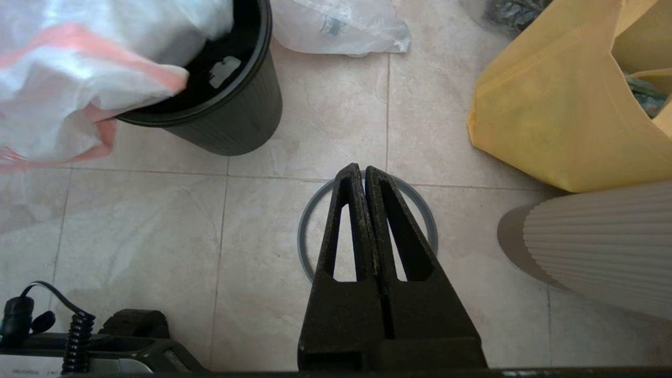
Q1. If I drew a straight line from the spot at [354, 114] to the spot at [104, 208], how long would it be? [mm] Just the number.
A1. 513

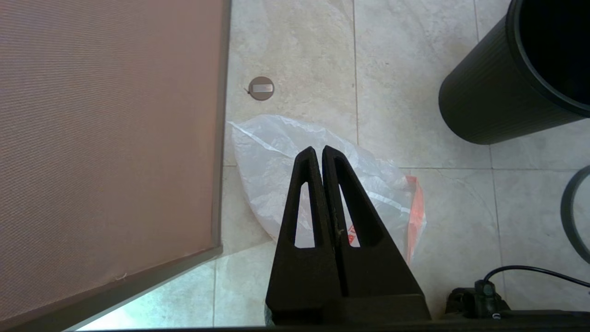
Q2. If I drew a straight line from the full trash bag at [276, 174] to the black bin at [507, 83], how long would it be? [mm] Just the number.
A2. 396

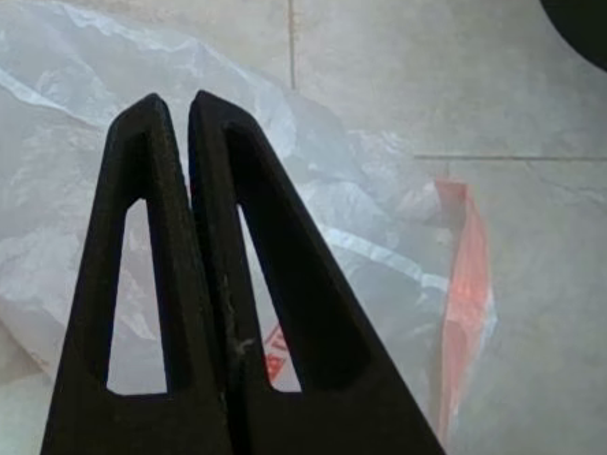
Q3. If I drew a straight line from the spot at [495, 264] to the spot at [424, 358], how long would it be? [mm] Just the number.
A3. 143

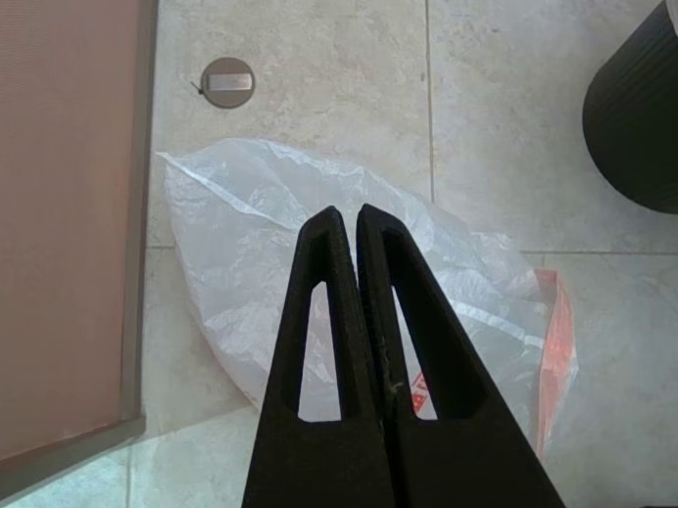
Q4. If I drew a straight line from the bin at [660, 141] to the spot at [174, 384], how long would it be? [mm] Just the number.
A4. 526

